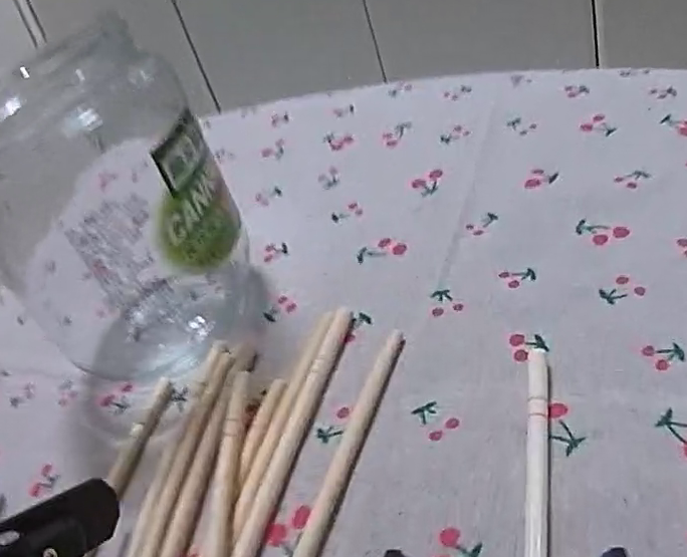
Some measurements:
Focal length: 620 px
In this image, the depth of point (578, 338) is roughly seventeen centimetres.
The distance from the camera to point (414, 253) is twenty-three centimetres.
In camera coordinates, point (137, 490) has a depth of nineteen centimetres.
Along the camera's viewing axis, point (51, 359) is twenty-six centimetres out.
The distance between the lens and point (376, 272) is twenty-three centimetres.
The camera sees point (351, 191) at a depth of twenty-seven centimetres.
